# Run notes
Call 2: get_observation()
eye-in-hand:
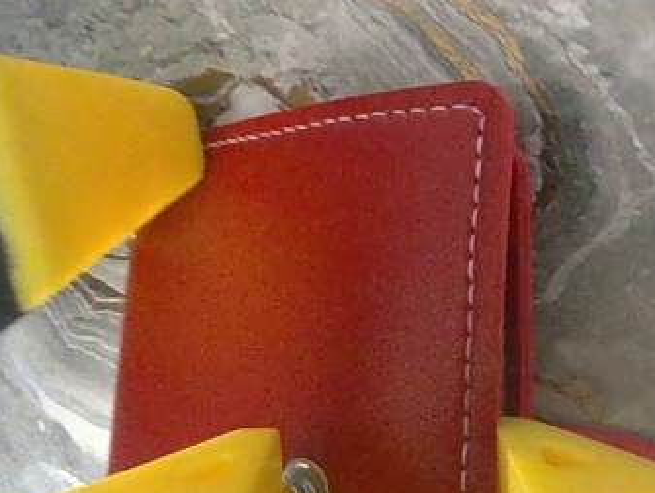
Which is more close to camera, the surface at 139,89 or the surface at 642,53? surface at 642,53
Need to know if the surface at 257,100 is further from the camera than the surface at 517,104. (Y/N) Y
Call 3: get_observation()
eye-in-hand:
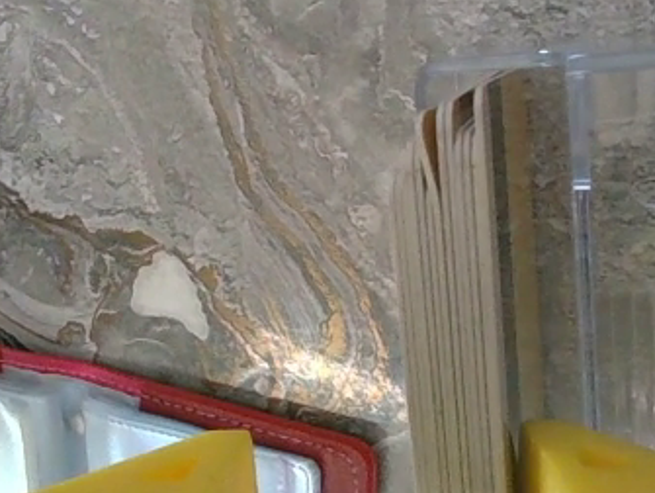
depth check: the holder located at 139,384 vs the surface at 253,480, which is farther holder located at 139,384
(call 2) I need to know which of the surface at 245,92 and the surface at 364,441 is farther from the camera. surface at 245,92
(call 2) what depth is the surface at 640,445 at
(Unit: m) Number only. 0.107
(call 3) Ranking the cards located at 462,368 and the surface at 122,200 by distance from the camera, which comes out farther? surface at 122,200
